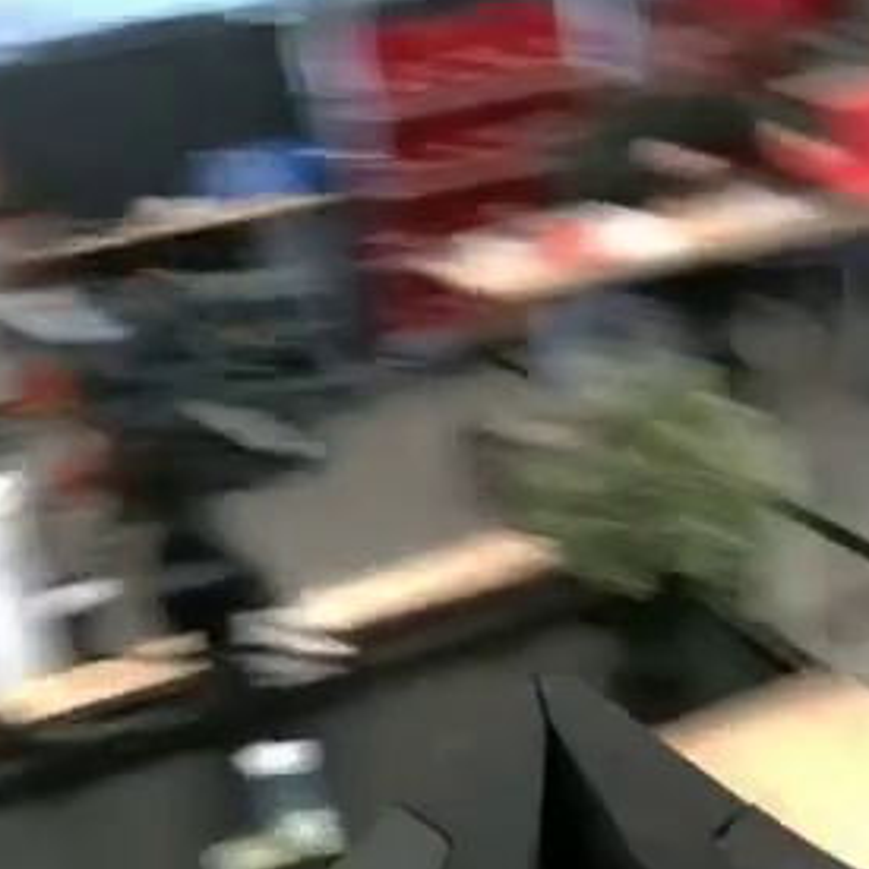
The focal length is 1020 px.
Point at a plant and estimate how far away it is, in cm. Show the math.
Pixel: (649, 488)
Edges: (587, 580), (735, 403)
Span in the image = √((735 − 587)² + (580 − 403)²) = 231 px
Physical span ≈ 14.6 cm
Depth = focal length × physical span ÷ span in the image = 1020 × 14.6 ÷ 231 = 64.5 cm
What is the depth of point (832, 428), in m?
3.240
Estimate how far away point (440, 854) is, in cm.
6.5
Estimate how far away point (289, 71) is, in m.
3.551
